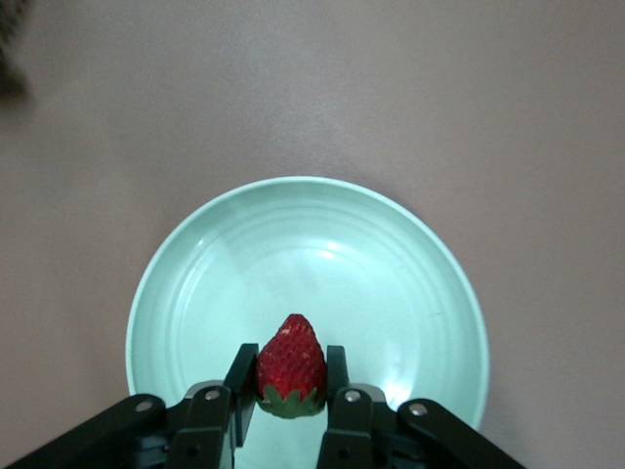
Query: compared to the strawberry at pixel (x=291, y=368), is the mint-green plate at pixel (x=319, y=248) farther from or closer to the camera?
Result: Farther
Query: Should the strawberry at pixel (x=291, y=368) go down or up in the frame in order to reach the mint-green plate at pixel (x=319, y=248)?
Result: Up
Query: Is the strawberry at pixel (x=291, y=368) narrow enough for the fingers, given they open to 1 cm? Answer yes or no.
Result: No
